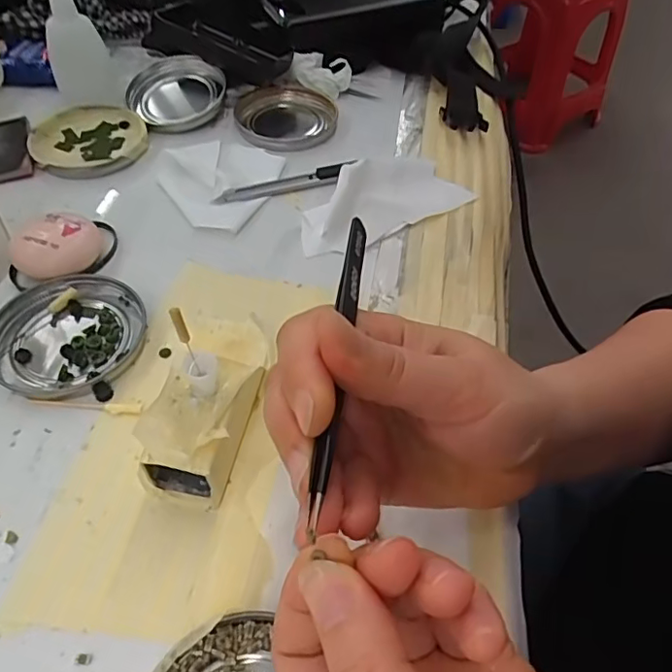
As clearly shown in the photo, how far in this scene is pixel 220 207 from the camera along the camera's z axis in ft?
1.201

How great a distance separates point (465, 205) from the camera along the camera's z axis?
37.2 cm

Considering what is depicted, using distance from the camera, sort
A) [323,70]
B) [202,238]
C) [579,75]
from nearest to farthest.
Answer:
[202,238]
[323,70]
[579,75]

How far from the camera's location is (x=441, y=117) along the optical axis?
1.415ft

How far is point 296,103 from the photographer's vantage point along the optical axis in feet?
1.507

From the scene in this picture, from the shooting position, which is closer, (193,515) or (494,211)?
(193,515)

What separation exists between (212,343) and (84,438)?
0.075 meters

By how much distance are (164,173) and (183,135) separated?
0.178 ft

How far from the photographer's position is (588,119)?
1.914 m

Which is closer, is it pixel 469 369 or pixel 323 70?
pixel 469 369

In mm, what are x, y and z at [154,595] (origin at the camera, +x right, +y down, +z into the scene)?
(-72, 103, 223)

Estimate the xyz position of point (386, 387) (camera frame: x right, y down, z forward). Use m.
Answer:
(0.016, 0.016, 0.172)

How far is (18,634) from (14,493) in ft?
0.198

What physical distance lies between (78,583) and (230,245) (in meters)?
0.204

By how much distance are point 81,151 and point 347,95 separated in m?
0.212

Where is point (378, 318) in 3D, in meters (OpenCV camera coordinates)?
(0.015, -0.007, 0.206)

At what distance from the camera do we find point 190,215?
36.3cm

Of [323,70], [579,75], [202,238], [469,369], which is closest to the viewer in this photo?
[469,369]

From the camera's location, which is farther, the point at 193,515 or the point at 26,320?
the point at 26,320

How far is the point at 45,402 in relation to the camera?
275 millimetres

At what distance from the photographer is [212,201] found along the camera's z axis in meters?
0.369

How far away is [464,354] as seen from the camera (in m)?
0.199

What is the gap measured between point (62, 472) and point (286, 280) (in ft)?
0.513
